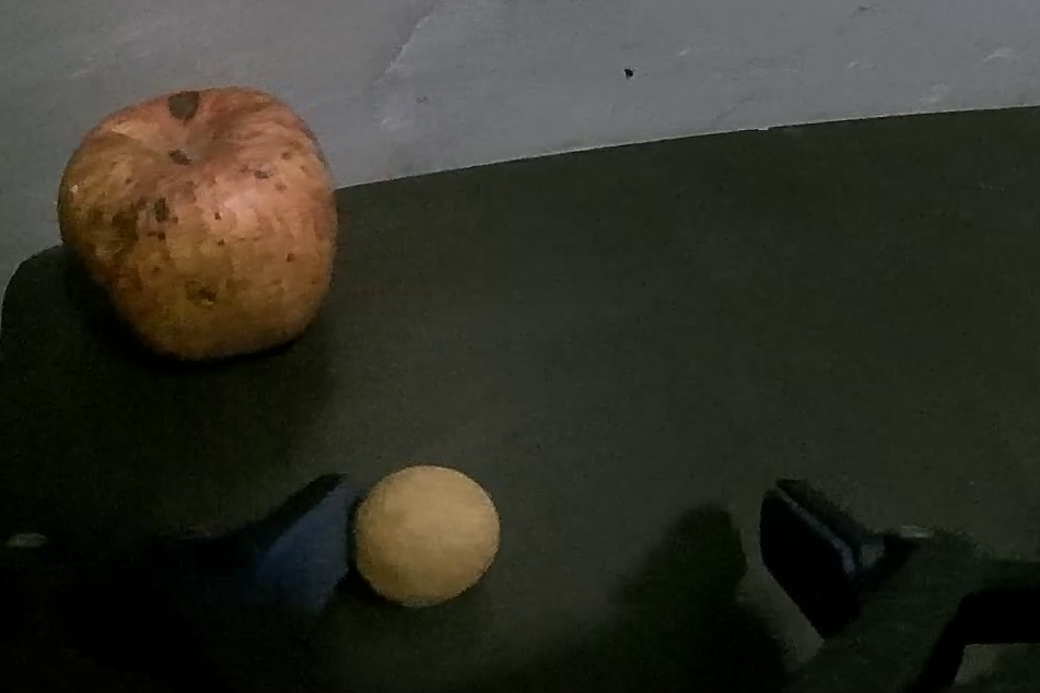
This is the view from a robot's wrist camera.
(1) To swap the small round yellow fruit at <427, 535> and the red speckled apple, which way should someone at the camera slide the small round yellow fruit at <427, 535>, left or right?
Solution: Left.
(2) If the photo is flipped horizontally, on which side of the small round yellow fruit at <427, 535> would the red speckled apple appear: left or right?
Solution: Right.
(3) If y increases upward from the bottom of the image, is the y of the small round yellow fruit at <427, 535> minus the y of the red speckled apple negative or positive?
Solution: Negative.
